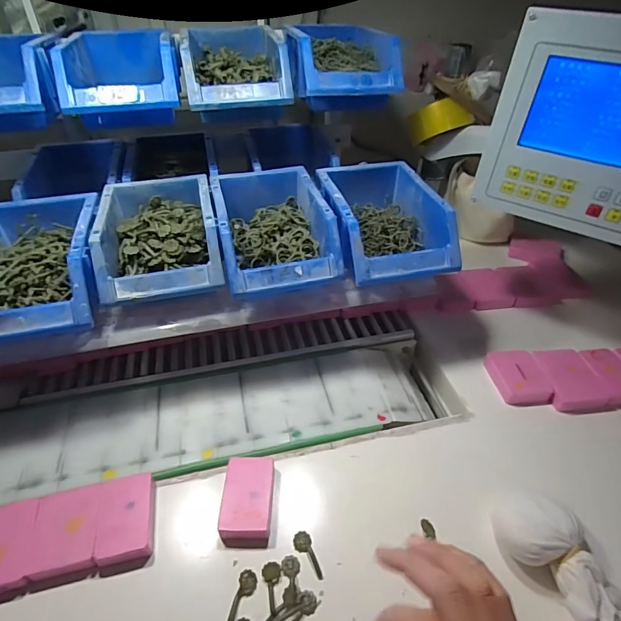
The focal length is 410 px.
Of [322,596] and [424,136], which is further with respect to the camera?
[424,136]

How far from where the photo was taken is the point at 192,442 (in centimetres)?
43.2

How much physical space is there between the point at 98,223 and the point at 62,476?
0.254m

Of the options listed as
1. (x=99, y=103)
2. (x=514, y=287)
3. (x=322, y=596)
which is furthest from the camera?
(x=514, y=287)

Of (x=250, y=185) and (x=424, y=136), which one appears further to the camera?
(x=424, y=136)

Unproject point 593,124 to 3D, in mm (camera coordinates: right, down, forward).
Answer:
(269, -177, 391)

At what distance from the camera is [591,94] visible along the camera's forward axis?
0.382 meters

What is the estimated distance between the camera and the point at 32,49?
428mm

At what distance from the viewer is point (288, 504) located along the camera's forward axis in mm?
392

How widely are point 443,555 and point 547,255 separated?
1.910 ft

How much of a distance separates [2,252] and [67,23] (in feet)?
1.106

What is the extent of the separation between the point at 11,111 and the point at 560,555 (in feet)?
2.133

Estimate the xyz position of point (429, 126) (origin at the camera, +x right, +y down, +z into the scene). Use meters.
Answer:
(0.182, -0.282, 0.630)

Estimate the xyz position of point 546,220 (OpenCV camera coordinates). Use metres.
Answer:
(0.259, -0.099, 0.451)

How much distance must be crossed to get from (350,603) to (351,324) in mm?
329

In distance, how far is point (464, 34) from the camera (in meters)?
1.019

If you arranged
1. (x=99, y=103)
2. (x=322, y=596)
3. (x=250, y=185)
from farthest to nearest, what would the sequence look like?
(x=250, y=185) → (x=99, y=103) → (x=322, y=596)

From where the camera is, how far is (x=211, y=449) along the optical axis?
0.427m

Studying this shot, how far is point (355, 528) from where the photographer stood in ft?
1.235

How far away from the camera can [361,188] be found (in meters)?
0.548

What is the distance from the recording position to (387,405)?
0.468 m

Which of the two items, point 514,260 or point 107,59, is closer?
point 107,59

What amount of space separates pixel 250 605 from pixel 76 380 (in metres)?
0.335
